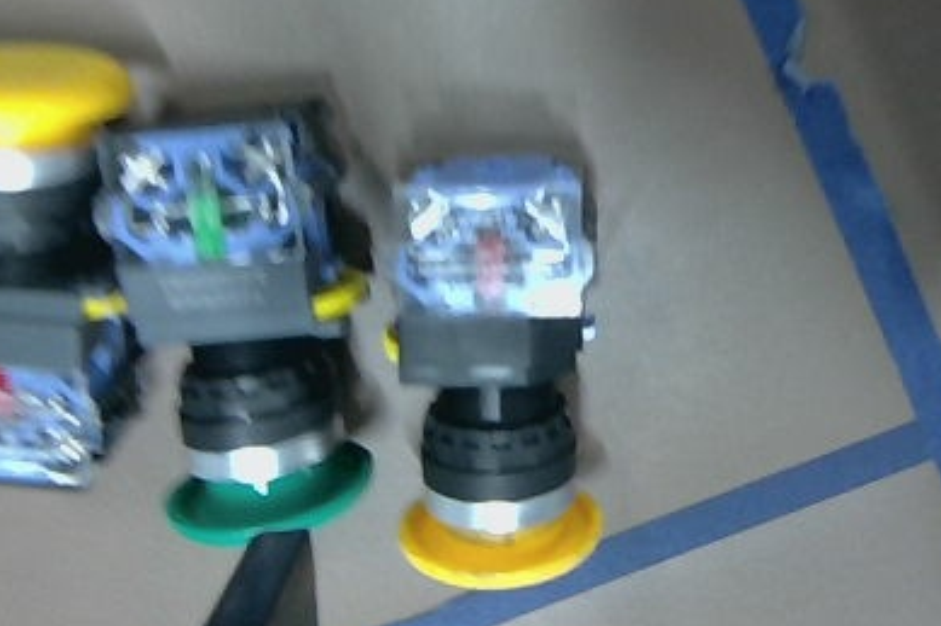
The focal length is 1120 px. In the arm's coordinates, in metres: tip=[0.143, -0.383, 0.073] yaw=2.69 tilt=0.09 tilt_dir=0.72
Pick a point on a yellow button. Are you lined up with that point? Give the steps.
Yellow button: pixel (13, 95)
Going straight down, the gripper lands at: (635, 362)
Error right in the image ≈ -0.106 m
Error up in the image ≈ 0.062 m
Image right, in the arm's axes = (cos(yaw), sin(yaw)) = (cos(2.69), sin(2.69)) = (-0.900, 0.436)
Image up, in the arm's axes = (-sin(yaw), cos(yaw)) = (-0.436, -0.900)
Move = error right × image right + error up × image up = -0.106 × (-0.900, 0.436) + 0.062 × (-0.436, -0.900) = (0.068, -0.102) m
Target = tip + move = (0.143, -0.383) + (0.068, -0.102) = (0.211, -0.485) m
Length of the move = √(0.068² + (-0.102)²) = 0.123 m
Lined up (within 0.02 m)? 0.123 ≥ 0.02, so no
